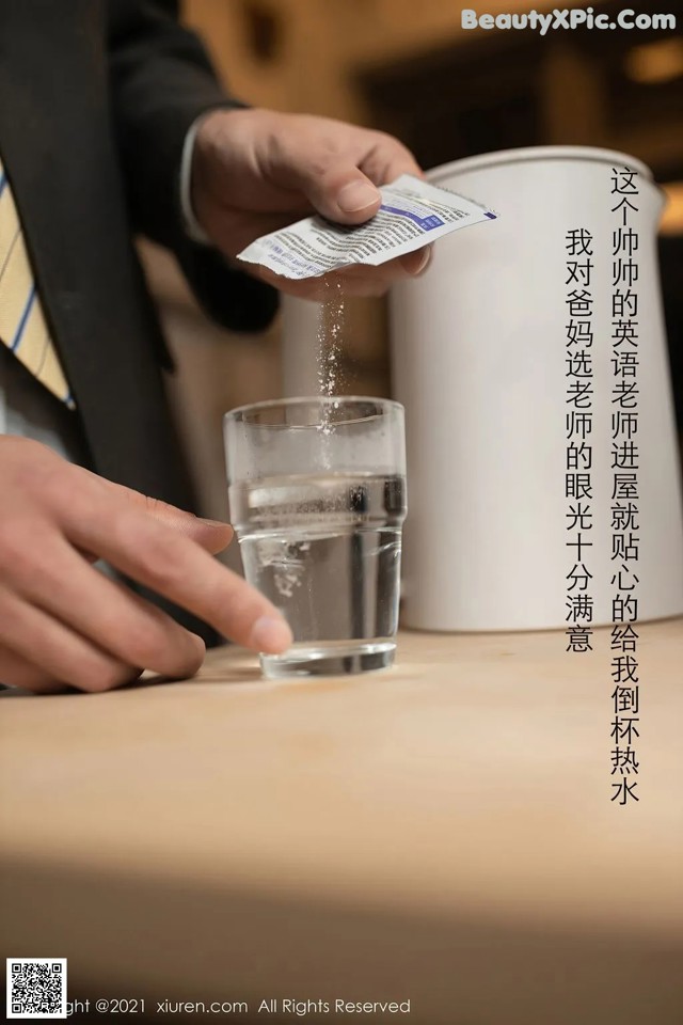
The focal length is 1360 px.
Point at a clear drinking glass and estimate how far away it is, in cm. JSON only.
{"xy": [322, 524], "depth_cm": 48.2}
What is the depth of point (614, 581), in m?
0.600
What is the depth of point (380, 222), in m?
0.516
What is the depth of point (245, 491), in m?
0.491
